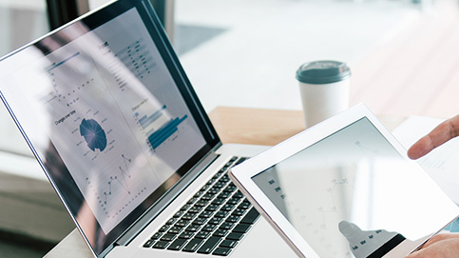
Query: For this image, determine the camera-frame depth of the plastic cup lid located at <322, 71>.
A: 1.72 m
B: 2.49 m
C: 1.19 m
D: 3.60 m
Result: A
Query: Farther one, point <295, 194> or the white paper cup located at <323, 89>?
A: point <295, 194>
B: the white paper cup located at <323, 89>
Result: B
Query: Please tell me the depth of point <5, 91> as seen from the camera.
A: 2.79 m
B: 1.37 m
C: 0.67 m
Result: B
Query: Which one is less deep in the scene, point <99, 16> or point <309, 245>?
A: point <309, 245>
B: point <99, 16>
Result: A
